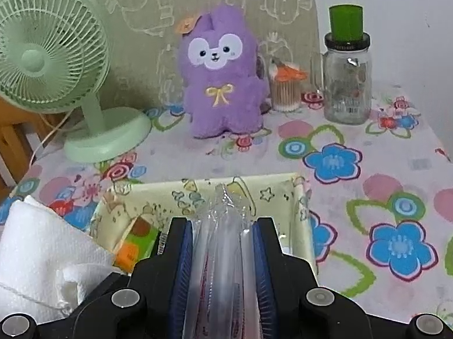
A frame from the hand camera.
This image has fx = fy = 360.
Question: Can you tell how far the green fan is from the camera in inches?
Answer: ~17.4 inches

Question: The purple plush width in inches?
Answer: ~4.9 inches

